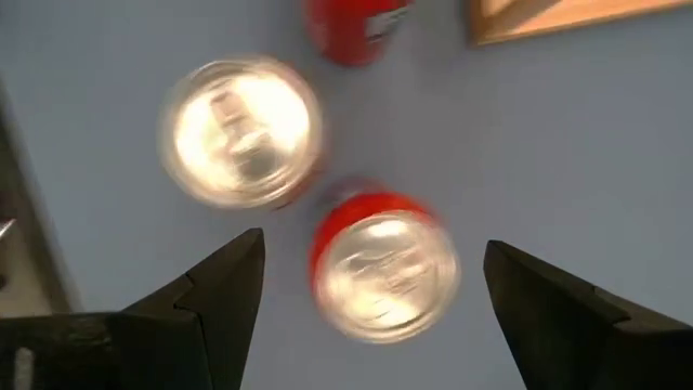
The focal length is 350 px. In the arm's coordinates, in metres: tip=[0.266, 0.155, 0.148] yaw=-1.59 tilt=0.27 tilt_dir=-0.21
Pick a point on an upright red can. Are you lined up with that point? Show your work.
Upright red can: at (381, 265)
Spot straight below the gripper: (375, 232)
Offset right in the picture: about 0.003 m
Offset up in the picture: about -0.014 m
Picture right, in the arm's axes = (cos(yaw), sin(yaw)) = (cos(-1.59), sin(-1.59)) = (-0.019, -1.000)
Picture up, in the arm's axes = (-sin(yaw), cos(yaw)) = (1.000, -0.019)
Move = offset right * picture right + offset up * picture up = 0.003 * (-0.019, -1.000) + (-0.014) * (1.000, -0.019) = (-0.014, -0.003) m
Goal = tip + move = (0.266, 0.155) + (-0.014, -0.003) = (0.252, 0.152) m
Length of the move = sqrt((-0.014)^2 + (-0.003)^2) = 0.014 m
Lined up (within 0.02 m)? 0.014 < 0.02, so yes
